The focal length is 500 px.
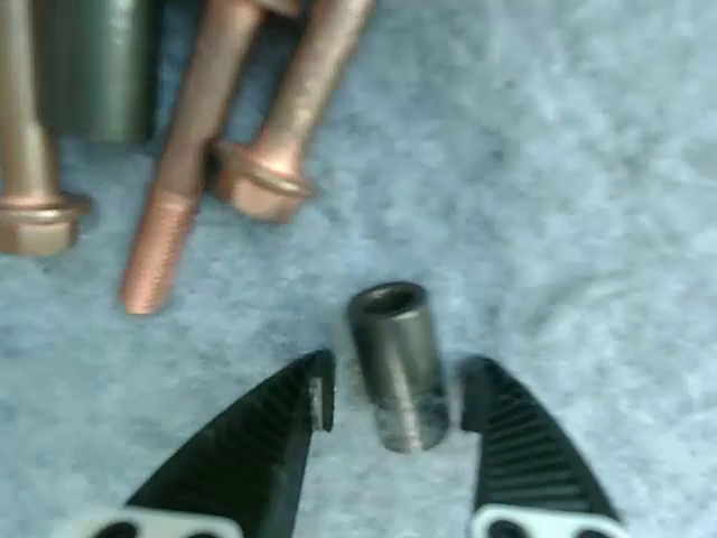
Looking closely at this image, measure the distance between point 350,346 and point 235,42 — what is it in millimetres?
67

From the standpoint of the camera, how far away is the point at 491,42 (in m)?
0.09

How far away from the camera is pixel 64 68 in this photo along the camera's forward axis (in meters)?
0.08

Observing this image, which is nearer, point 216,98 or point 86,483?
point 216,98

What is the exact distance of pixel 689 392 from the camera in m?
0.12

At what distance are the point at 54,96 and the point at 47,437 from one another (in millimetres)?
89

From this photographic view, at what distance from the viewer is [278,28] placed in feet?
0.30

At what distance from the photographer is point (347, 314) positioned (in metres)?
0.11

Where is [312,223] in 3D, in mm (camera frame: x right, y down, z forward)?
(-13, -10, 106)

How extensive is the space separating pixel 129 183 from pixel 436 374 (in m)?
0.07

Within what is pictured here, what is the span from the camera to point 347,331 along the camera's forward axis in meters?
0.12

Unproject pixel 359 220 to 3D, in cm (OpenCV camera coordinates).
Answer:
(-0.3, -1.0, 10.6)

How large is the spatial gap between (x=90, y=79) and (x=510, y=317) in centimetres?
9.3

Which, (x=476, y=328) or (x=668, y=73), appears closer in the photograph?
(x=668, y=73)

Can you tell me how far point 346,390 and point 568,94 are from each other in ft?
0.26

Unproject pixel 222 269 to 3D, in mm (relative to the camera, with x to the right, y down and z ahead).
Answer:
(-33, 0, 111)

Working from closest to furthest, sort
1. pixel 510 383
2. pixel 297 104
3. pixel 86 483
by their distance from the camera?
pixel 297 104 → pixel 510 383 → pixel 86 483

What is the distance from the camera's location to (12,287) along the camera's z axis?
113 mm

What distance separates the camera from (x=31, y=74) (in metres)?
0.09

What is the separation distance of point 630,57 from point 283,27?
0.06m

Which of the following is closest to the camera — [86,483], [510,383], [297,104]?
[297,104]

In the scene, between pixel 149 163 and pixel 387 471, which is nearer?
pixel 149 163

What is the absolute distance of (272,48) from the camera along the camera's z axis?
0.09 metres
